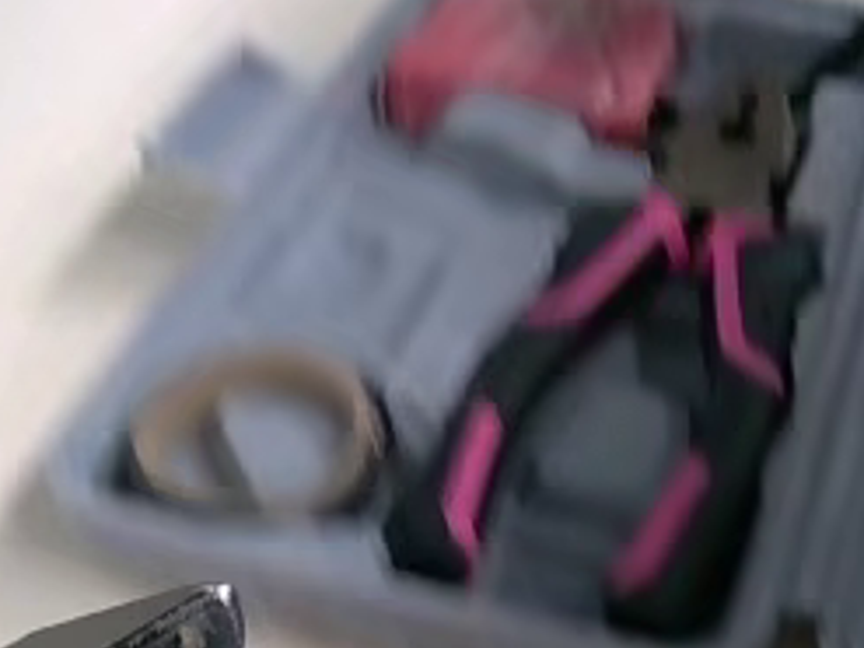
Is the 1.9 cm opening of the gripper too small for the tape roll? Answer in JSON.
=> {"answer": true}
Assuming the camera doesn't move, which way should the tape roll be pushed sideways so it sits in the horizontal centre of the image? Answer in JSON.
=> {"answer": "right"}
